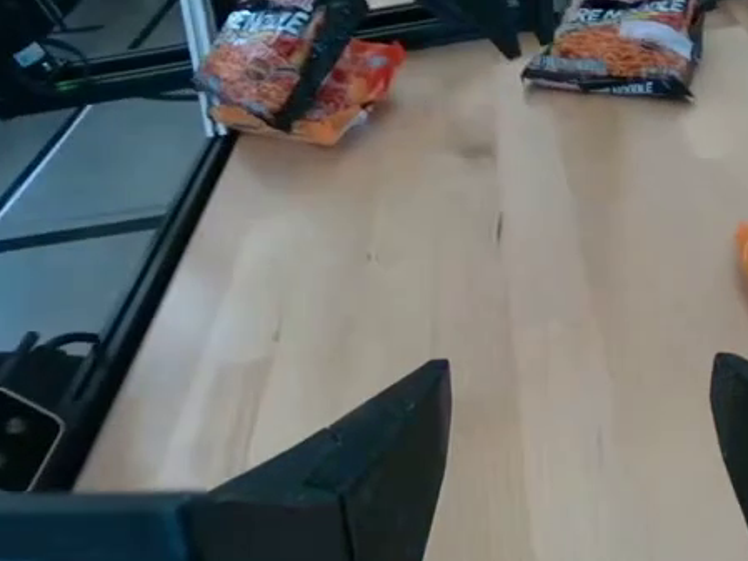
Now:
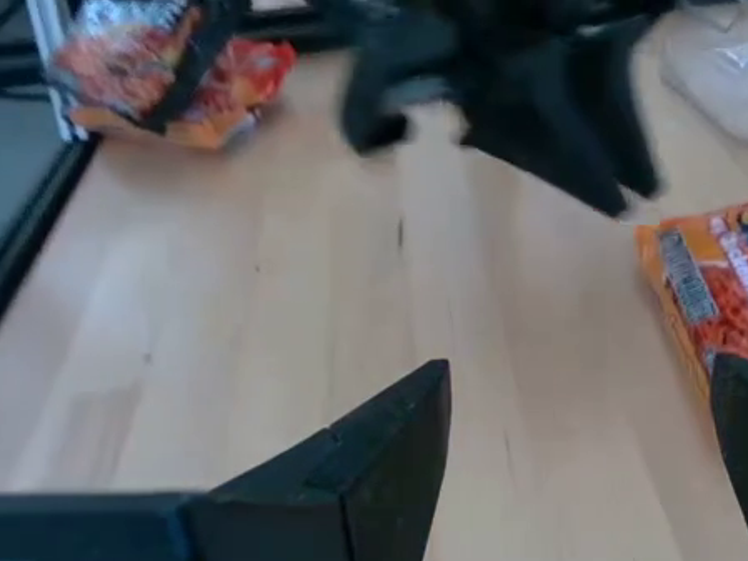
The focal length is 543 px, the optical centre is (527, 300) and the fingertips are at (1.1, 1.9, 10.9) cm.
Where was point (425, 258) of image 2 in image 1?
[522, 253]
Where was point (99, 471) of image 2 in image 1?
[238, 434]
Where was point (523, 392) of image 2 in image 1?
[614, 389]
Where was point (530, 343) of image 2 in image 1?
[623, 341]
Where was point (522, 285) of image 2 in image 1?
[617, 282]
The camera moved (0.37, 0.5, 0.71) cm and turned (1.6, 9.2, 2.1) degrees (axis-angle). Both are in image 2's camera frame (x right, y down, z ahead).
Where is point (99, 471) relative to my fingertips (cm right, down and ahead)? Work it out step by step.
Same point in image 1: (238, 434)
Lens distortion: small, but the shift is too small to rely on once the turn is undone
Depth by eye: about 23.0 cm
Right of the camera: about -18.4 cm
Down from the camera: about 7.4 cm
Offset = (right, down, depth) - fingertips = (-18.4, 7.4, 23.0) - (1.1, 1.9, 10.9) = (-19.5, 5.5, 12.1) cm
Would the fingertips close on that exact spot? no
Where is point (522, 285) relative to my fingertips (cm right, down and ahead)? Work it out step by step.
Same point in image 1: (617, 282)
Lens distortion: small, but the shift is too small to rely on once the turn is undone
Depth by eye: about 30.6 cm
Right of the camera = (x - centre x) * depth / focal length = (522 - 527) * 30.6 / 543 = -0.3 cm
Down from the camera = (y - centre y) * depth / focal length = (285 - 300) * 30.6 / 543 = -0.8 cm
Offset = (right, down, depth) - fingertips = (-0.3, -0.8, 30.6) - (1.1, 1.9, 10.9) = (-1.4, -2.7, 19.7) cm
Would the fingertips close on that exact spot? no
